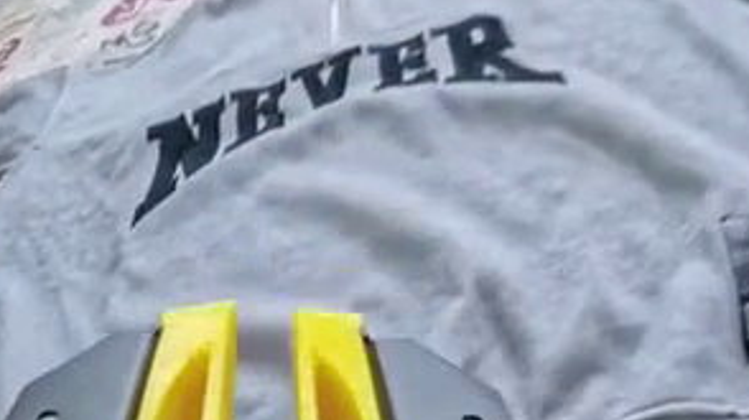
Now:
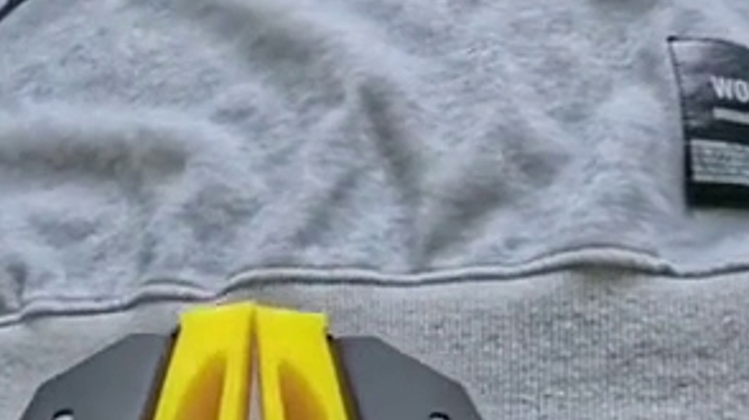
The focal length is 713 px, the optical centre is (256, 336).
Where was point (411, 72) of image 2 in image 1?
[514, 263]
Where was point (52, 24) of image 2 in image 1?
[191, 221]
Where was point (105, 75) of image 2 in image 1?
[249, 269]
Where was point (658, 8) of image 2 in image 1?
[711, 191]
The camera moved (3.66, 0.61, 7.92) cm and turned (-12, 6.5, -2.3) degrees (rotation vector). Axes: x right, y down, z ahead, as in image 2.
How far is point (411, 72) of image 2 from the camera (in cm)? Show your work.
Same point in image 1: (514, 263)
Lens distortion: too large to triangulate
Depth by eye ≈ 35.1 cm
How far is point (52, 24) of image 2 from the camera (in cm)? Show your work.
Same point in image 1: (191, 221)
Lens distortion: too large to triangulate
Depth by eye ≈ 49.7 cm
